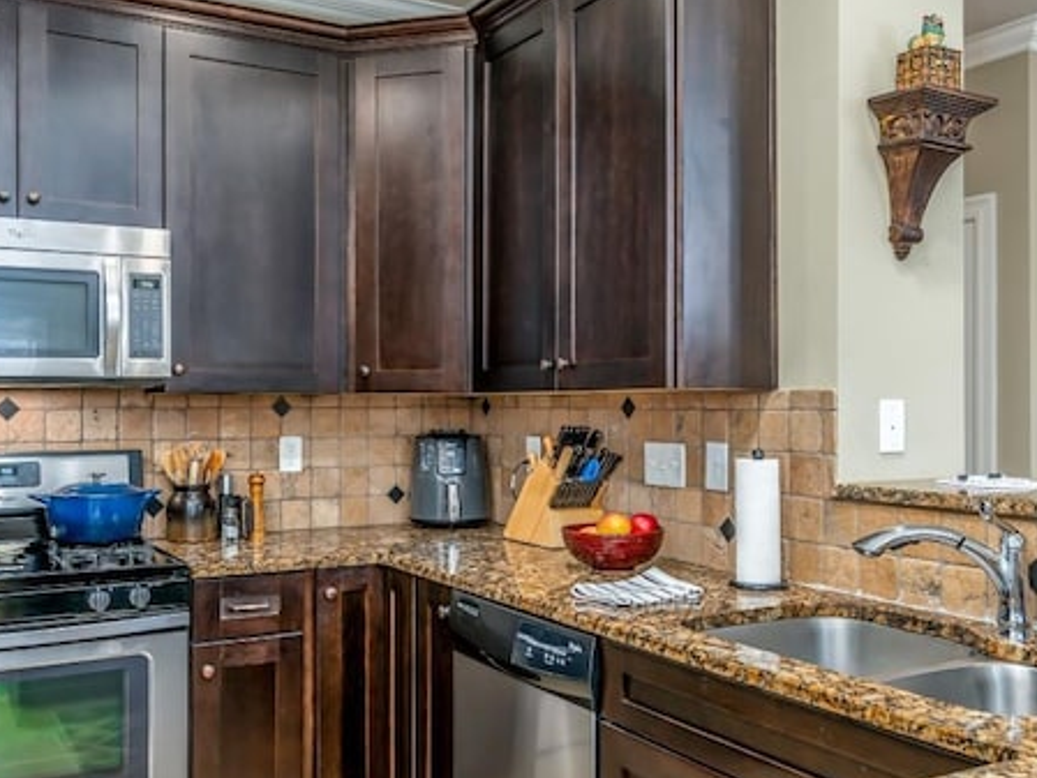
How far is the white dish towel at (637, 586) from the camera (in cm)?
225.4
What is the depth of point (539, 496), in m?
3.00
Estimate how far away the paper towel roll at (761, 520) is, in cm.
234.2
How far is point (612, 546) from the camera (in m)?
2.52
